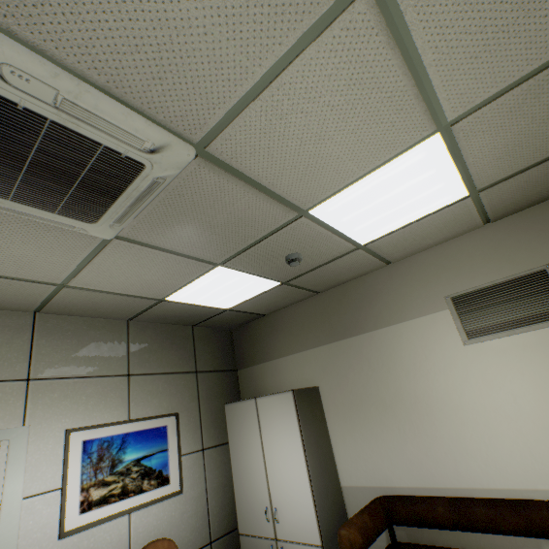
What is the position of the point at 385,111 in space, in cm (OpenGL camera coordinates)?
(57, 85, -166)

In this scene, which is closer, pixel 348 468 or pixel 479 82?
pixel 479 82

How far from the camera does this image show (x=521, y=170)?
2.44 m

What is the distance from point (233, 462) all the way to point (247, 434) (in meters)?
0.45

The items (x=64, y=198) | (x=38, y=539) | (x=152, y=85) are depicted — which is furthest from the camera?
(x=38, y=539)

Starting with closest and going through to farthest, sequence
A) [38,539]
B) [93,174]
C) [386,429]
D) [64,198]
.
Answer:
[93,174] < [64,198] < [38,539] < [386,429]

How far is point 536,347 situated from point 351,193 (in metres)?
2.18

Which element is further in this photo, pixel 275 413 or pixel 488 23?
pixel 275 413

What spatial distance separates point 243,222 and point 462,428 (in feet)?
9.26

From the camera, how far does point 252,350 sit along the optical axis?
488 centimetres

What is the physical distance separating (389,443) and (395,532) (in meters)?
0.83

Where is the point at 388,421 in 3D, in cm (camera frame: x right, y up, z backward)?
(124, -162, -342)

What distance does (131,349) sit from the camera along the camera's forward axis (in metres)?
3.79

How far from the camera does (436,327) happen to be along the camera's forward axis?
130 inches

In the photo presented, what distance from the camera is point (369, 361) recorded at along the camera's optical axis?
12.1 ft

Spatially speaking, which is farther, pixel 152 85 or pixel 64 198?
pixel 64 198

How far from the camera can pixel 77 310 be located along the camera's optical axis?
130 inches

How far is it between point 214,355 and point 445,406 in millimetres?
3098

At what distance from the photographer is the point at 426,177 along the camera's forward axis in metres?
2.27

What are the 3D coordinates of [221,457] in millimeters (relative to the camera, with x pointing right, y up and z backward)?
(-734, -2513, -4173)

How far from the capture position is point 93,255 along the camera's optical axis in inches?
94.3

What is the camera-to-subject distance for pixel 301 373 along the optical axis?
4.23 metres

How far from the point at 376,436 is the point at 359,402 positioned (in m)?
0.39
